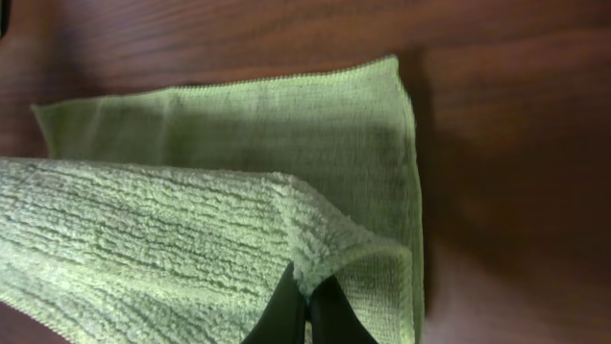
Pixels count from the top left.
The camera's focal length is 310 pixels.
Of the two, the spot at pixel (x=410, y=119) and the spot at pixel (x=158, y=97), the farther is the spot at pixel (x=158, y=97).
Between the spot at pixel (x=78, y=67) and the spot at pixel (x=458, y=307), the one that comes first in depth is the spot at pixel (x=458, y=307).
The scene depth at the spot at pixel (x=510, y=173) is 12.4 centimetres.
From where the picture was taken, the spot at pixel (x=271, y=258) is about 13.3 centimetres away.
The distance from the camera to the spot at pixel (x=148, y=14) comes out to 23.1 centimetres.
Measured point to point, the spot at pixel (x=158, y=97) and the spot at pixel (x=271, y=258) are 14.9 centimetres apart.
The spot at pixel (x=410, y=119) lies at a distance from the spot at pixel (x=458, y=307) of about 8.1 centimetres.
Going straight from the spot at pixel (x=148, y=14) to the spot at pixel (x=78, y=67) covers 8.9 centimetres.
